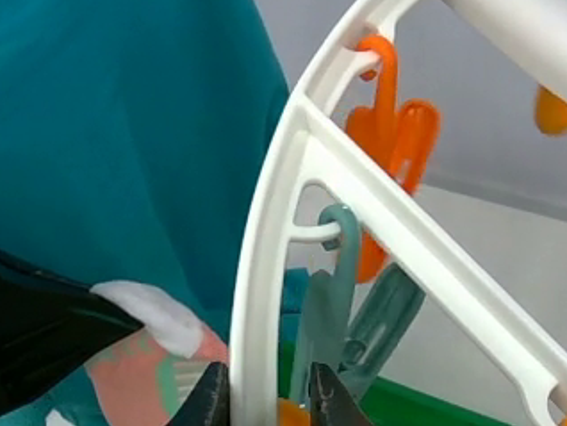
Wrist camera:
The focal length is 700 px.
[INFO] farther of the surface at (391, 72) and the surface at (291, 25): the surface at (291, 25)
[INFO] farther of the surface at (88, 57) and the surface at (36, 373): the surface at (88, 57)
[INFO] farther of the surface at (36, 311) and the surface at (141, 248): the surface at (141, 248)
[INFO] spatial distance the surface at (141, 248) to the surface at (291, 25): 38.3 centimeters
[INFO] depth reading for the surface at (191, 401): 11.8 centimeters
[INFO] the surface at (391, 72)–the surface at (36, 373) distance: 23.4 centimeters
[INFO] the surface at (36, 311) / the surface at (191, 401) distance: 21.8 centimeters
